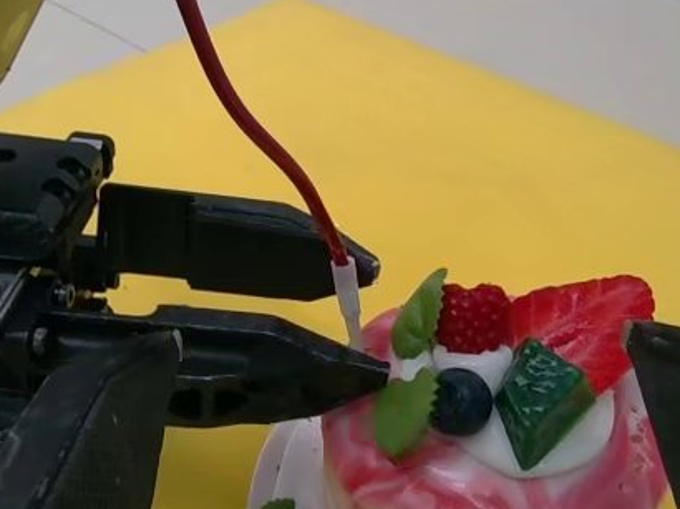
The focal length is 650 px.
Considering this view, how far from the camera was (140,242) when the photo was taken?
178 mm

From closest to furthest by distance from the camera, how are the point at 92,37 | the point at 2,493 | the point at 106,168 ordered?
1. the point at 2,493
2. the point at 106,168
3. the point at 92,37

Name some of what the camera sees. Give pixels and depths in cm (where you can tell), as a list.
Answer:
- cake [490, 455]: 13.1 cm
- red candle [254, 125]

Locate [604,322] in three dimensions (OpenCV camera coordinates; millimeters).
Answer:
(60, 16, 145)

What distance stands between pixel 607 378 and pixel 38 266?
12.4 centimetres

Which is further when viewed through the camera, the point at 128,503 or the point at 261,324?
the point at 261,324

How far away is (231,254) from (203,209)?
0.048 feet

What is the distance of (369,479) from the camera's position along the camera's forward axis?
14.0cm

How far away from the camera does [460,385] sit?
135mm

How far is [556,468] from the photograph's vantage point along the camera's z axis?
0.421ft

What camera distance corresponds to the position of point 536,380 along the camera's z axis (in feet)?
0.432

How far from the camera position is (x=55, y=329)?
0.135 m

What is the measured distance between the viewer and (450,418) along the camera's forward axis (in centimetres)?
13.5

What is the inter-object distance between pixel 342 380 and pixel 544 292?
0.054 m

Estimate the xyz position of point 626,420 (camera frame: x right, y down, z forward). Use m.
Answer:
(0.062, 0.036, 0.136)

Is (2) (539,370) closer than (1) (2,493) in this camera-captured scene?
No

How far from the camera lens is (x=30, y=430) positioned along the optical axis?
0.066 meters
